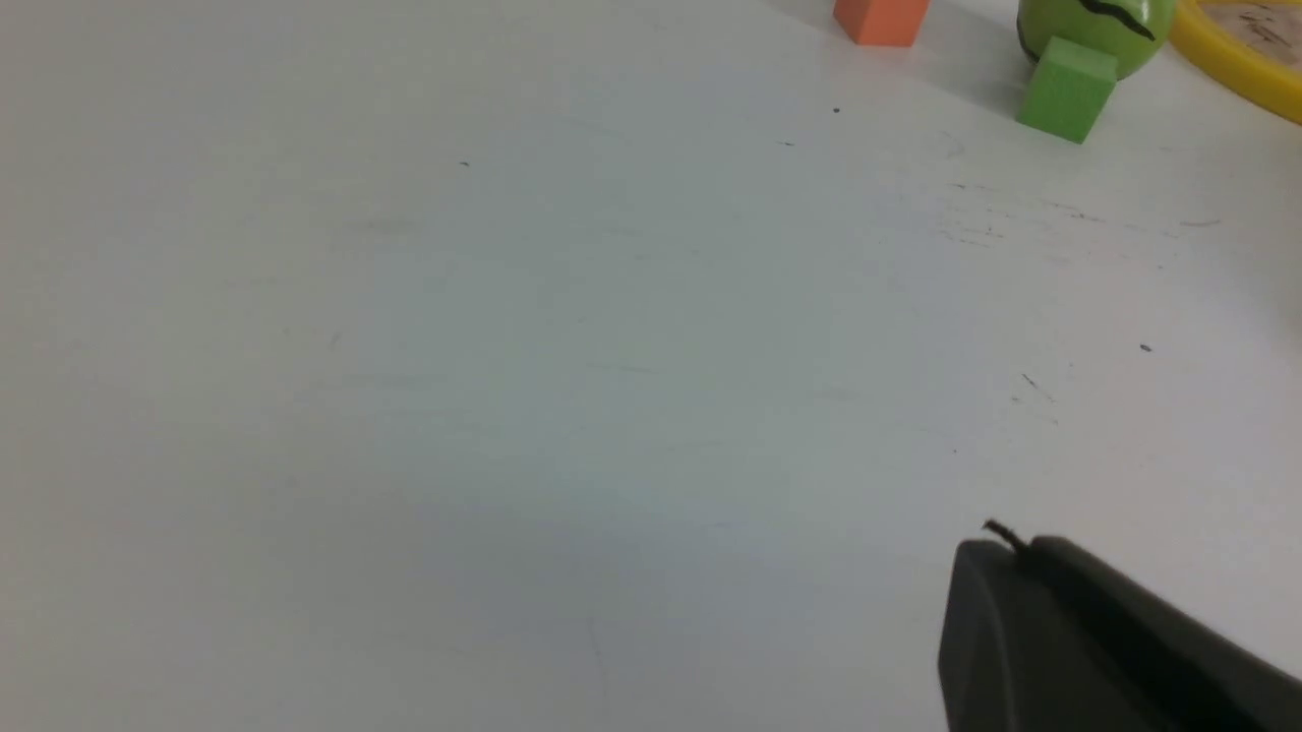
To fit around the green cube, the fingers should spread 1.5 inches.
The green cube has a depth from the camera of 17.9 inches.
